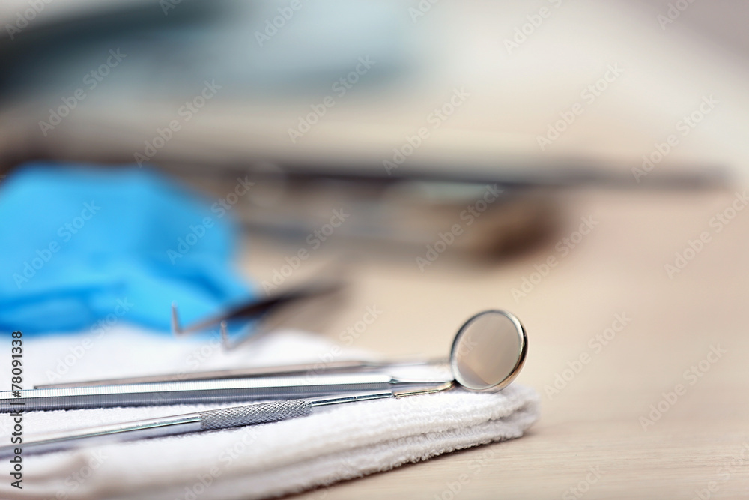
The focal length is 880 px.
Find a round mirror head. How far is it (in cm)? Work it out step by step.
Location: (488, 351)
Edges: (464, 387), (513, 315)
Span in the image = √((513 − 464)² + (387 − 315)²) = 87 px
Actual span ≈ 2.3 cm
Distance = focal length × actual span / span in the image = 880 × 2.3 / 87 = 23.3 cm
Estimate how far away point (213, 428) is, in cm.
20.4
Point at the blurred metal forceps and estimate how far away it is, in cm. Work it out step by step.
Location: (254, 309)
Edges: (173, 333), (344, 283)
Span in the image = √((344 − 173)² + (333 − 283)²) = 178 px
Actual span ≈ 5.9 cm
Distance = focal length × actual span / span in the image = 880 × 5.9 / 178 = 29.2 cm
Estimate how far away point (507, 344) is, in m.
0.226
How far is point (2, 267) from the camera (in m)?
0.300
